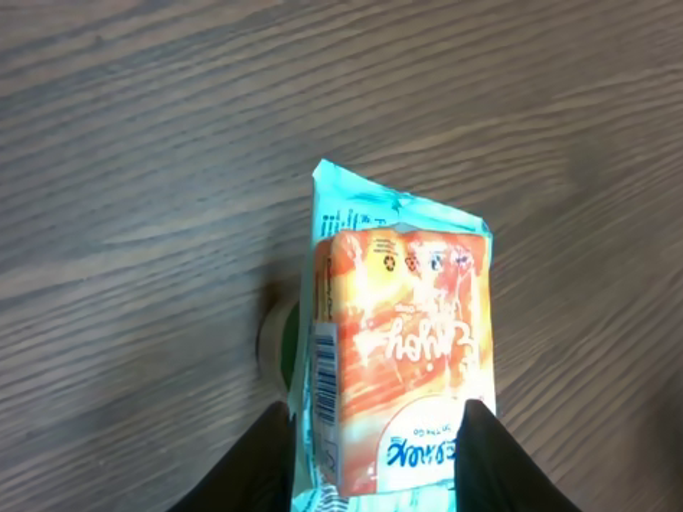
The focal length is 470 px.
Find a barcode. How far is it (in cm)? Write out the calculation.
Position in the image: (327, 382)
Endpoints: (325, 333), (327, 421)
Span in the image = √((327 - 325)² + (421 - 333)²) = 88 px
True span ≈ 2.6 cm
Depth = focal length × true span / span in the image = 470 × 2.6 / 88 = 13.9 cm
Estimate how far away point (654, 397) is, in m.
0.347
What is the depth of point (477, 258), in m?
0.151
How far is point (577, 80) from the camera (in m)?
0.362
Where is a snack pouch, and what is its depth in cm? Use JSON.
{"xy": [394, 341], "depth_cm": 13.5}
